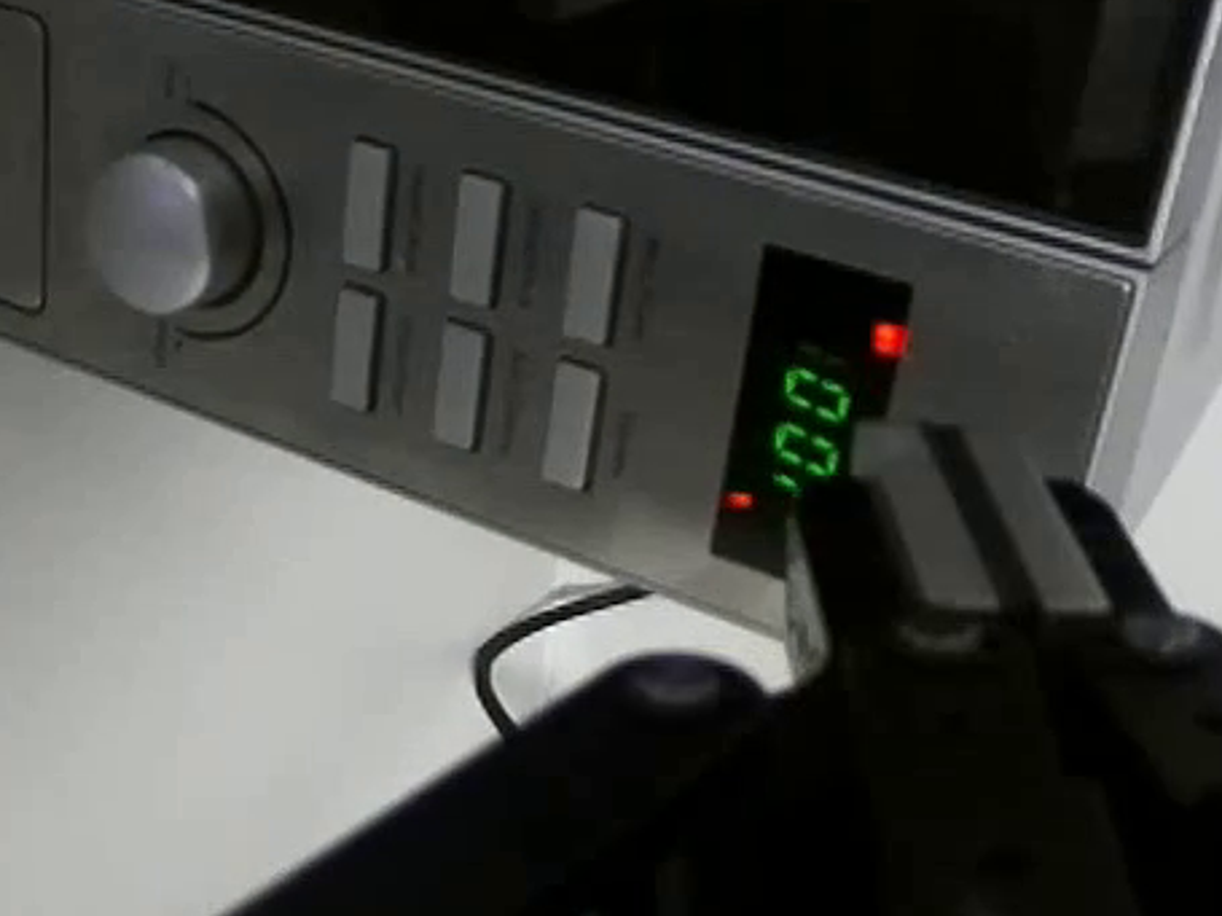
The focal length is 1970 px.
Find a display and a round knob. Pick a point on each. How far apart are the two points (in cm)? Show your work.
Display: pixel (833, 315), depth ~ 29.9 cm
Round knob: pixel (175, 226), depth ~ 34.6 cm
Gap across the image ~ 11.2 cm
Depth gap = 34.6 - 29.9 = 4.7 cm
Total distance = sqrt(gap across the image**2 + depth gap**2) = sqrt(11.2**2 + 4.7**2) = 12.1 cm
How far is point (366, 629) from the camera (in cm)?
70.1
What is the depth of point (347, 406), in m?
0.354
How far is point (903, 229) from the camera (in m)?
0.288
